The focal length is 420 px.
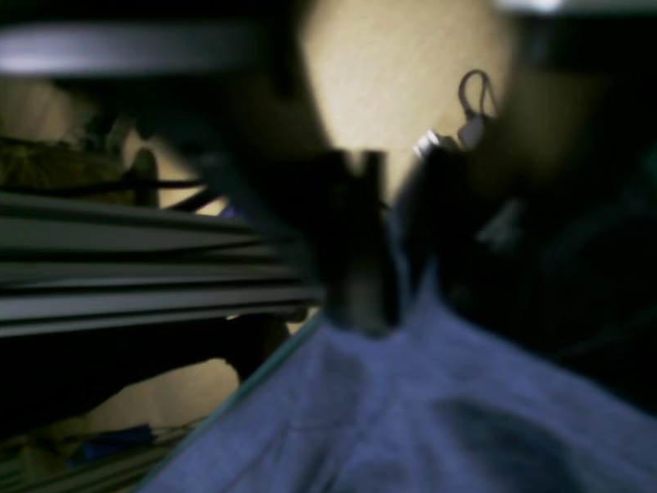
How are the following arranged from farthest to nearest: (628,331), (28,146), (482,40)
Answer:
(28,146) → (482,40) → (628,331)

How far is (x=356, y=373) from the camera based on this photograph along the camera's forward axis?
213 mm

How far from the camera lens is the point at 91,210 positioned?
302 millimetres

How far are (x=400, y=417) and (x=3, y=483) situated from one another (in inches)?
36.71

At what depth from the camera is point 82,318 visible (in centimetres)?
30.5

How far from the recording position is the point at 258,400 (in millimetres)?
251

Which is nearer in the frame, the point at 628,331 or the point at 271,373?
the point at 628,331

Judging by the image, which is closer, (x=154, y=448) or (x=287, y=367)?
(x=287, y=367)

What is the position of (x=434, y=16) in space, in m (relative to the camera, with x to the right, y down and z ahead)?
(0.224, -0.488, 0.913)

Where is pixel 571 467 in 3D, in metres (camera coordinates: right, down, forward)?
(0.090, 0.083, 0.148)

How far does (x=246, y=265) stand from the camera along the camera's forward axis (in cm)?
34.6

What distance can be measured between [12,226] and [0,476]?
813 millimetres

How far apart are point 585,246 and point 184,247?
26.3 cm

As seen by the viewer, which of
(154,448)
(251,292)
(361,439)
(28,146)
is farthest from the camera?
(28,146)

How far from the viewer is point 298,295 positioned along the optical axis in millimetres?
409

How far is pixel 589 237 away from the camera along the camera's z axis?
129mm

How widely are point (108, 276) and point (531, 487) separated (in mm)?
251

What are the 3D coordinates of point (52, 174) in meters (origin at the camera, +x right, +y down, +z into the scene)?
(-0.974, -0.254, 1.824)

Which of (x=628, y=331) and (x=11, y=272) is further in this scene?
(x=11, y=272)

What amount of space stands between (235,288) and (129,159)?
2105 millimetres

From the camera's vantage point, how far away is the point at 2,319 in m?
0.28

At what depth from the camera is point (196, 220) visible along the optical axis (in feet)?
1.12

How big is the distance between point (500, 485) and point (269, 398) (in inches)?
5.18
